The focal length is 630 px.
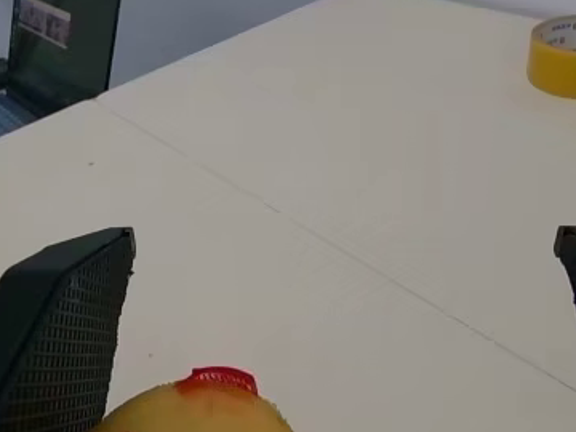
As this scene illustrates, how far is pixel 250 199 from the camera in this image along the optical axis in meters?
0.450

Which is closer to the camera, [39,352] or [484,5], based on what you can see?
[39,352]

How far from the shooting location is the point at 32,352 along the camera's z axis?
66mm

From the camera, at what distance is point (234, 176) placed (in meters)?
0.476

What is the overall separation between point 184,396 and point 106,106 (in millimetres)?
570

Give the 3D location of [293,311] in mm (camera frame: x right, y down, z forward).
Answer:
(3, 53, 359)

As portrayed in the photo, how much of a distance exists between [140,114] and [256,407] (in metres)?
0.532

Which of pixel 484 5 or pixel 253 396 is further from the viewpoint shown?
pixel 484 5

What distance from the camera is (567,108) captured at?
496mm

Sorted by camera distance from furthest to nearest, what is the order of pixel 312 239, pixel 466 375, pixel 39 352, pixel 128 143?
1. pixel 128 143
2. pixel 312 239
3. pixel 466 375
4. pixel 39 352

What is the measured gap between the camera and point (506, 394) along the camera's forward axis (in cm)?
29.9

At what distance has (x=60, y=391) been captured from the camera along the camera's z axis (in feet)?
0.234

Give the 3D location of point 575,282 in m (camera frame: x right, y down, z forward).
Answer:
(0.045, 0.010, 0.100)

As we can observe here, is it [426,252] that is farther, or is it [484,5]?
[484,5]

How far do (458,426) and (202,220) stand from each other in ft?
0.725

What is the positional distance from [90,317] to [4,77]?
37.43 inches

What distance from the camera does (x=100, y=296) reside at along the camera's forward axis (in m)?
0.086

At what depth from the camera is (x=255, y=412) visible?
80 millimetres

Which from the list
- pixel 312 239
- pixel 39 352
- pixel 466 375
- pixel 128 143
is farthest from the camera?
pixel 128 143

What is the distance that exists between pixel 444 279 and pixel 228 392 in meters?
0.298

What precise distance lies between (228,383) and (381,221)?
33.4 centimetres

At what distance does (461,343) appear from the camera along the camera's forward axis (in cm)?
32.7

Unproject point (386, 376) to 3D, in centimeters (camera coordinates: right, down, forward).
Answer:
(4.9, 7.9, 31.6)
